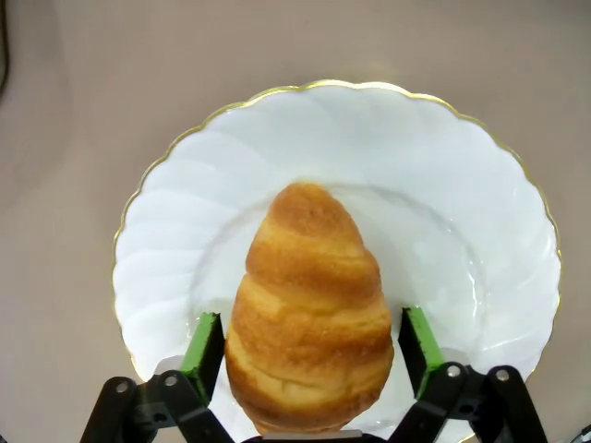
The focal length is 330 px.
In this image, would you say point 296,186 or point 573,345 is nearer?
point 296,186

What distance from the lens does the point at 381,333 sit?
0.115 m

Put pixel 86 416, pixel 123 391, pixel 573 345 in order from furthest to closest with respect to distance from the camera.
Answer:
1. pixel 86 416
2. pixel 573 345
3. pixel 123 391

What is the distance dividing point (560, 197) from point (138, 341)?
0.737ft

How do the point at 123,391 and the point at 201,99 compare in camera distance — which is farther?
the point at 201,99

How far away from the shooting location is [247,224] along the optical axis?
5.27 inches

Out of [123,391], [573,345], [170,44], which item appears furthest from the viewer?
[573,345]

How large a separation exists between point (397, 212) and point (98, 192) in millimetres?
141

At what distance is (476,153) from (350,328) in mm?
79

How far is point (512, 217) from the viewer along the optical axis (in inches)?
4.58

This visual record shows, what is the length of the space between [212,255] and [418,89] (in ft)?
0.359

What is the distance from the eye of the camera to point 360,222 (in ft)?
0.427

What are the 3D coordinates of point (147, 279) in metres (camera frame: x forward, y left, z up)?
(0.144, 0.070, -0.024)

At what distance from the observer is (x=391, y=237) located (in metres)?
0.130

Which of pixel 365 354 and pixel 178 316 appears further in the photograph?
pixel 178 316

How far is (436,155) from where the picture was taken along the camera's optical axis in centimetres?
11.3

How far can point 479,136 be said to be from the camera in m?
0.107

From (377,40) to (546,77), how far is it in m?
0.080

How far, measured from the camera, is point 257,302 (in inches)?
4.50

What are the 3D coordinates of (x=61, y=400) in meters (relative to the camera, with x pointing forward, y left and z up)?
(0.215, 0.209, -0.153)

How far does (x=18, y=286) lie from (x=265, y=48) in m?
0.228

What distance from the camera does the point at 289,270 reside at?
110 millimetres

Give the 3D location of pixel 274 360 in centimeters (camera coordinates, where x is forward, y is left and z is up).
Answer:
(11.0, 0.7, -4.6)
